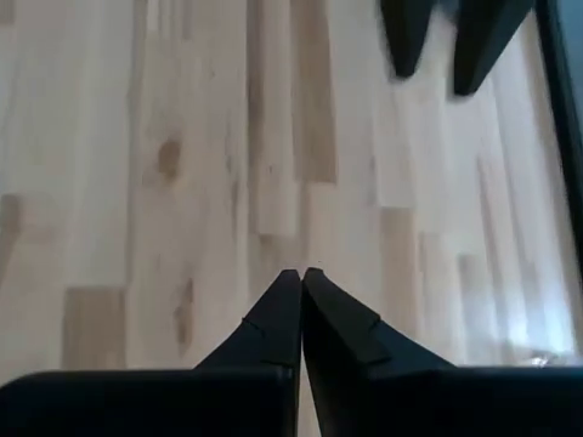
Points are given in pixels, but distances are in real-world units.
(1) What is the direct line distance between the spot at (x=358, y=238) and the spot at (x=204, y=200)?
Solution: 14.5 cm
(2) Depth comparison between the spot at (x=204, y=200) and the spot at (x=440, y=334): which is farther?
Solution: The spot at (x=440, y=334)
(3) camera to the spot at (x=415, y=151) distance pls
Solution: 41.4 cm
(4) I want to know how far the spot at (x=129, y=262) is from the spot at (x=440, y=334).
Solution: 28.9 cm
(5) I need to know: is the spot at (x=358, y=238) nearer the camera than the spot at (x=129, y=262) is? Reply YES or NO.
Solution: NO
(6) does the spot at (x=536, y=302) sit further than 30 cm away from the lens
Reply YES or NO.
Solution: YES
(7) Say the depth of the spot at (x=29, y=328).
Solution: 24.7 cm
